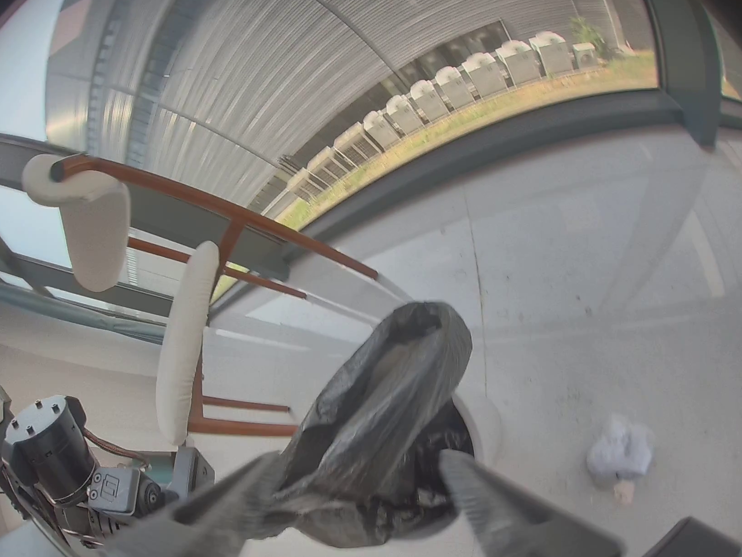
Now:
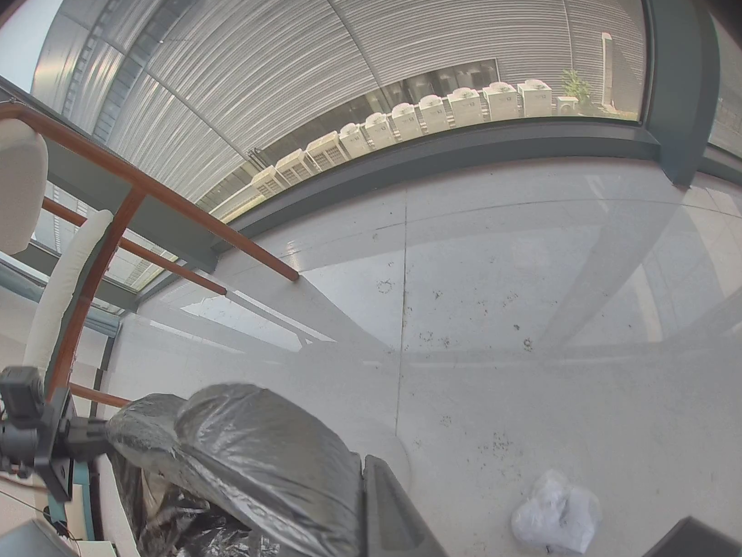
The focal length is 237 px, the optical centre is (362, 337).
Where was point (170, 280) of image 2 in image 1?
[243, 291]
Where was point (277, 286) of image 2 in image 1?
[357, 286]
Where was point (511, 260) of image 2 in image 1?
[566, 239]
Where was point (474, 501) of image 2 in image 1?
[555, 447]
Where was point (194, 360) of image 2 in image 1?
[285, 359]
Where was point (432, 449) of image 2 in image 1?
[518, 406]
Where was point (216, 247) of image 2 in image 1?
[287, 256]
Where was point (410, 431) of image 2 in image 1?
[498, 393]
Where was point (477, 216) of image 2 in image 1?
[531, 201]
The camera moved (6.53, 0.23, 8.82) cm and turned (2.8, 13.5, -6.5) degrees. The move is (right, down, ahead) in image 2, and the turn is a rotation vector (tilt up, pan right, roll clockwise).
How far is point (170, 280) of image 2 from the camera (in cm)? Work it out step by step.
Match in image 1: (243, 291)
Lens distortion: too large to triangulate
Estimated depth: about 113.6 cm
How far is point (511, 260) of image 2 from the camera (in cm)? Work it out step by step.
Match in image 1: (566, 239)
Lens distortion: too large to triangulate
Estimated depth: about 34.9 cm
